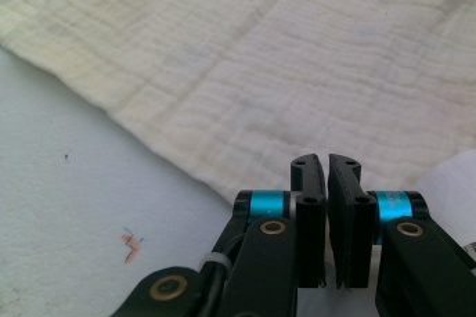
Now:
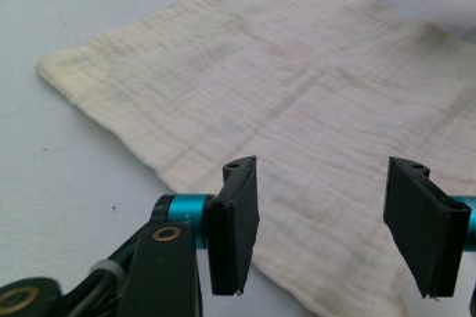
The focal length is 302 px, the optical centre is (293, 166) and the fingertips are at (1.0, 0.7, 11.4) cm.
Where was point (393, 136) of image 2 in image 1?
[381, 43]
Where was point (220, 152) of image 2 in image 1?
[181, 83]
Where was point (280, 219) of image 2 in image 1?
[256, 148]
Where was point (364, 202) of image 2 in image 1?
[354, 120]
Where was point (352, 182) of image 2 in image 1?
[338, 99]
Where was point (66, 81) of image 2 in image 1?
out of view
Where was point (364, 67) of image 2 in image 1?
out of view
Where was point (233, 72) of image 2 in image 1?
out of view
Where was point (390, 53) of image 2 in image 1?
out of view
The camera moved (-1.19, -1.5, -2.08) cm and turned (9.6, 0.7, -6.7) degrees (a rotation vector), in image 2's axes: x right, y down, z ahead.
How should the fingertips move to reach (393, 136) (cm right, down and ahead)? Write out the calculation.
Match in image 1: (381, 43)
Lens distortion: small
With the camera's turn undone = (381, 43) rotated by (-9.6, -0.7, 6.7) degrees = (383, 109)
Disparity in y = 109 - 136 = -27 px
Pixels from centre = 109 - 166 = -57 px
Depth = (focal length · move down - pixels from centre · move ahead) / disparity = (302 · (-1.5) - (-57) · (-2.08)) / (-27) = (-453 - 118.56) / (-27) = -571.56 / (-27) = 21.2 cm
Right of the camera = (x - centre x) · depth / focal length = (393 - 293) · 21.2 / 302 = 7.0 cm
Down from the camera = (y - centre y) · depth / focal length = (136 - 166) · 21.2 / 302 = -2.1 cm
From the fingertips = (right, down, depth) - fingertips = (7.0, -2.1, 21.2) - (1.0, 0.7, 11.4) = (6.0, -2.8, 9.8) cm
Between the fingers? no
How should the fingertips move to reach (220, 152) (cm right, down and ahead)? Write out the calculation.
Match in image 1: (181, 83)
Lens distortion: small
With the camera's turn undone = (181, 83) rotated by (-9.6, -0.7, 6.7) degrees = (188, 123)
Disparity in x = 188 - 220 = -32 px
Pixels from centre = 188 - 293 = -105 px
Depth = (focal length · move right - pixels from centre · move ahead) / disparity = (302 · (-1.19) - (-105) · (-2.08)) / (-32) = (-359.38 - 218.4) / (-32) = -577.78 / (-32) = 18.1 cm
Right of the camera = (x - centre x) · depth / focal length = (220 - 293) · 18.1 / 302 = -4.4 cm
Down from the camera = (y - centre y) · depth / focal length = (152 - 166) · 18.1 / 302 = -0.8 cm
From the fingertips = (right, down, depth) - fingertips = (-4.4, -0.8, 18.1) - (1.0, 0.7, 11.4) = (-5.4, -1.5, 6.7) cm
Between the fingers? no
